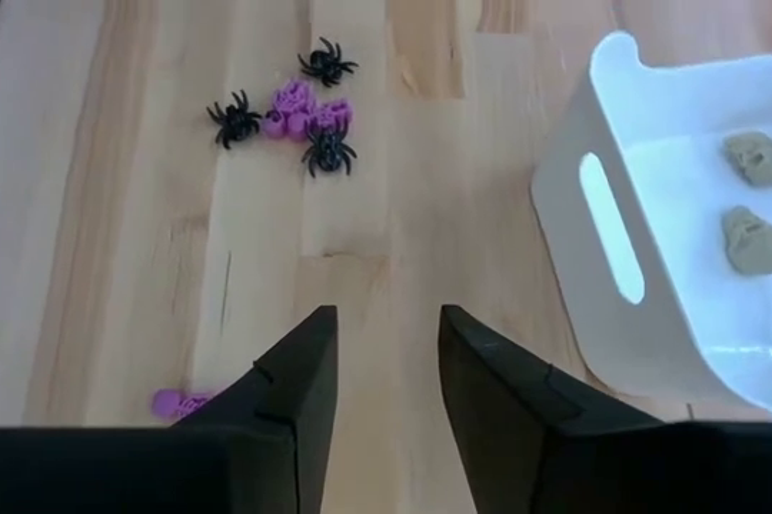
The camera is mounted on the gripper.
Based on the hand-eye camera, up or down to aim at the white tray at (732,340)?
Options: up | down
down
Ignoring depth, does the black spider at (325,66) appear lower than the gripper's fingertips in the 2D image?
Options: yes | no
no
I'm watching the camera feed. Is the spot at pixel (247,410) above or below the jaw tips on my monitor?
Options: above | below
below
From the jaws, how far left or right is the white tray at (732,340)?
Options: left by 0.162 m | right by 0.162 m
right by 0.162 m
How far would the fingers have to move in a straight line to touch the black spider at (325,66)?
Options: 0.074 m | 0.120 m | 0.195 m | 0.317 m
0.195 m
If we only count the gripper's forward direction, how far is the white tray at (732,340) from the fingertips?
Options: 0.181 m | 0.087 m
0.087 m
